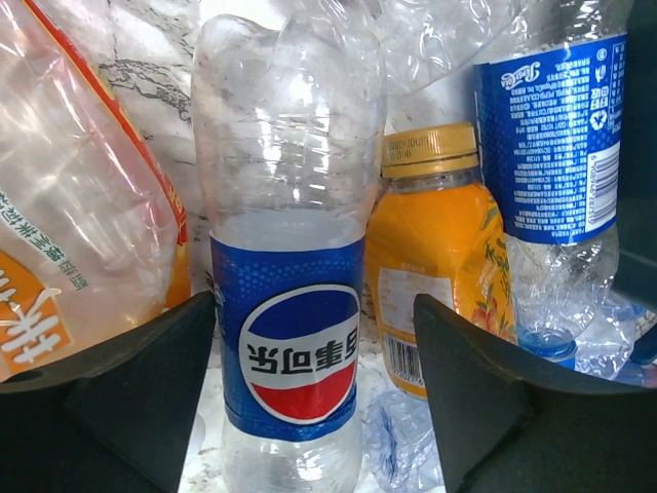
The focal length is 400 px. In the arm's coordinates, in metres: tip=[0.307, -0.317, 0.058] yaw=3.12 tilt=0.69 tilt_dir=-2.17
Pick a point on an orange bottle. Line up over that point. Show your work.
Orange bottle: pixel (434, 240)
Spot straight below the gripper: (313, 302)
Offset right in the image ≈ 0.048 m
Offset up in the image ≈ 0.020 m
Image right, in the arm's axes = (cos(yaw), sin(yaw)) = (cos(3.12), sin(3.12)) = (-1.000, 0.022)
Image up, in the arm's axes = (-sin(yaw), cos(yaw)) = (-0.022, -1.000)
Move = offset right × image right + offset up × image up = 0.048 × (-1.000, 0.022) + 0.020 × (-0.022, -1.000) = (-0.048, -0.019) m
Goal = tip + move = (0.307, -0.317) + (-0.048, -0.019) = (0.259, -0.336) m
Distance to move = √((-0.048)² + (-0.019)²) = 0.052 m
Lined up already (within 0.02 m)? 0.052 ≥ 0.02, so no
